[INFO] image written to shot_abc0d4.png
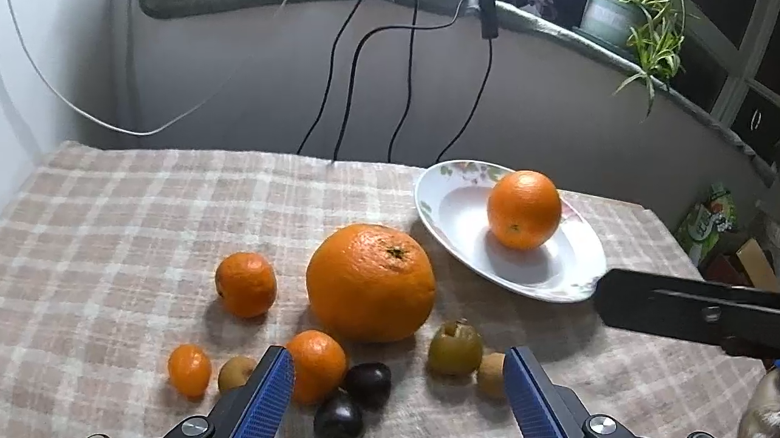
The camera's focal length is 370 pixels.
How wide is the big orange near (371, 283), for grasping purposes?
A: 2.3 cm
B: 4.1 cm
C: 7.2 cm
C
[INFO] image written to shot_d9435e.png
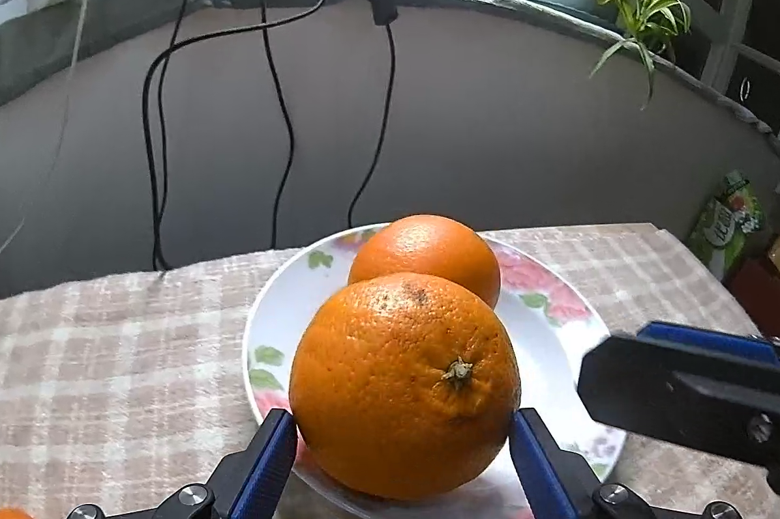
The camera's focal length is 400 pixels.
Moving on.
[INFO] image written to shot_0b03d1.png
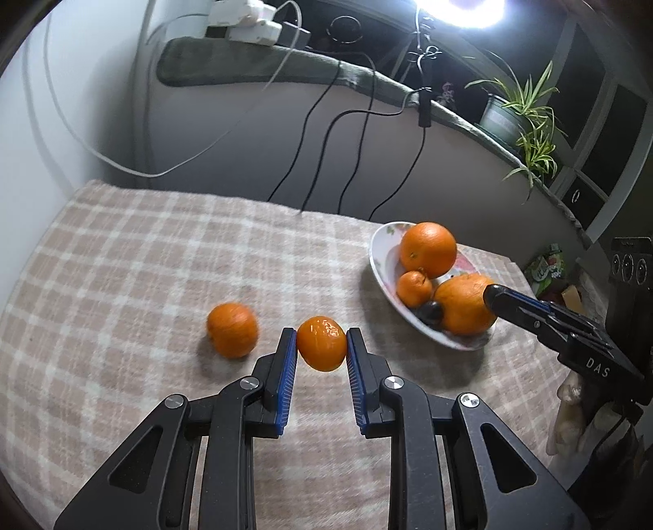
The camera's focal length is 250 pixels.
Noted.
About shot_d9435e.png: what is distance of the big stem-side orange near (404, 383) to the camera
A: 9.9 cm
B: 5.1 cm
A
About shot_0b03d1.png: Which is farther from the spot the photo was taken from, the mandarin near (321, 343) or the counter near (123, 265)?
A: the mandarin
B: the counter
B
